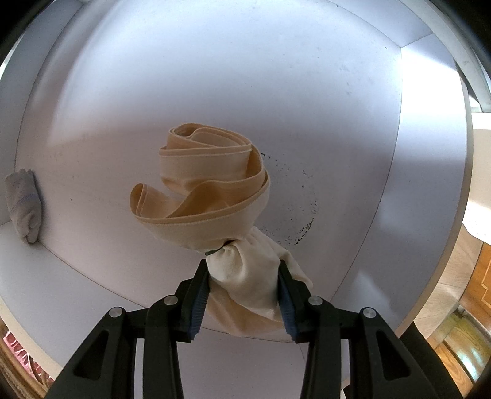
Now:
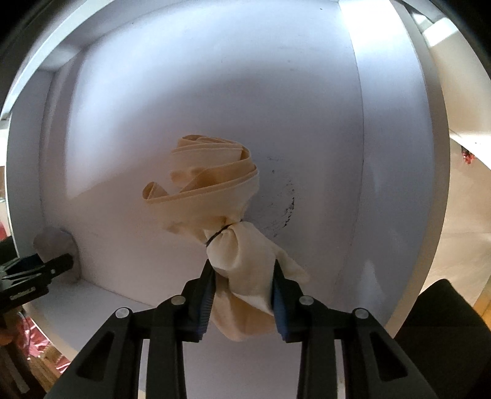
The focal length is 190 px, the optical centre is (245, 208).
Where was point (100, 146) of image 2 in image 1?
[127, 87]
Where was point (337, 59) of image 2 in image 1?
[386, 98]
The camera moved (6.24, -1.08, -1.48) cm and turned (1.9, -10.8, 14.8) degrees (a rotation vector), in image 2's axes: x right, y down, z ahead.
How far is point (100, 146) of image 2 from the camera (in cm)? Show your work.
In image 1: (127, 87)
Lens distortion: too large to triangulate
Depth ≈ 18.2 cm
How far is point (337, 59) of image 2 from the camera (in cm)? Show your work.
In image 1: (386, 98)
Lens distortion: too large to triangulate
Depth ≈ 14.7 cm
